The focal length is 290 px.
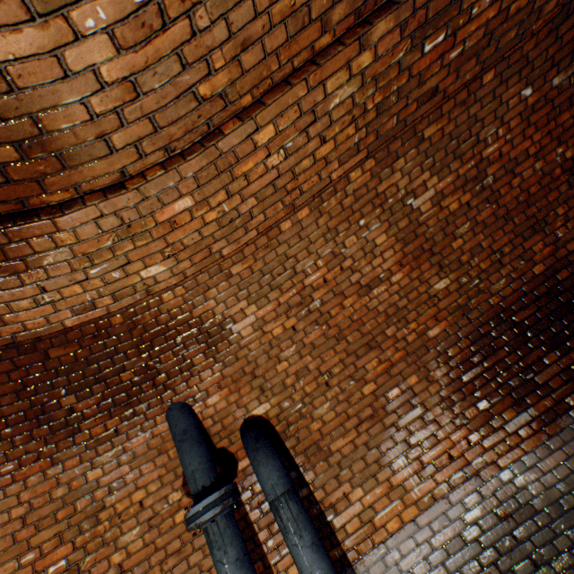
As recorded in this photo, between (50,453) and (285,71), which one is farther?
(50,453)

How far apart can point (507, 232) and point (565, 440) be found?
2.05 meters

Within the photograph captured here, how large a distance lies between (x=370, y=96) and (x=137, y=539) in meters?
4.05

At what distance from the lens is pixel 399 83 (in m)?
1.86

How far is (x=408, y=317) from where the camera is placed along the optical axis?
3.12 metres

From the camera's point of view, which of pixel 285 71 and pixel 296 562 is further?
pixel 296 562

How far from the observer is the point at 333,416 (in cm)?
311

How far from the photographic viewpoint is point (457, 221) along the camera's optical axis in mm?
2975

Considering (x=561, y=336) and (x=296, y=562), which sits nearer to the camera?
(x=296, y=562)

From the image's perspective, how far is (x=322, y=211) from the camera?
2.51 metres

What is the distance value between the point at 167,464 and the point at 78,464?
0.73m

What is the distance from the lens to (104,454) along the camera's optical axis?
101 inches

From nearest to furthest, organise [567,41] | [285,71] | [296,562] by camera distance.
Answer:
[285,71] < [296,562] < [567,41]

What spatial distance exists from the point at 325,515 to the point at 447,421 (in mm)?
1546

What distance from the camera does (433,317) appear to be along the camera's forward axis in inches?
123

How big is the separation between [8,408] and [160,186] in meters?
2.04

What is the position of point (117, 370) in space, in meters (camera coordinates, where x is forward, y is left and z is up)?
(2.44, 1.44, -0.71)

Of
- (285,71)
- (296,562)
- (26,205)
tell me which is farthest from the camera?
(296,562)

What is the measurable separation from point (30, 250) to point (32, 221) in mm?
176

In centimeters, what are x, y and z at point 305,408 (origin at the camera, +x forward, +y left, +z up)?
(310, -20, -131)

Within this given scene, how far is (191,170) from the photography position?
1.57 meters

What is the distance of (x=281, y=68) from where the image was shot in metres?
1.51

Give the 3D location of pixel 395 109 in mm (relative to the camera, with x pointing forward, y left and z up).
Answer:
(2010, -763, 1240)
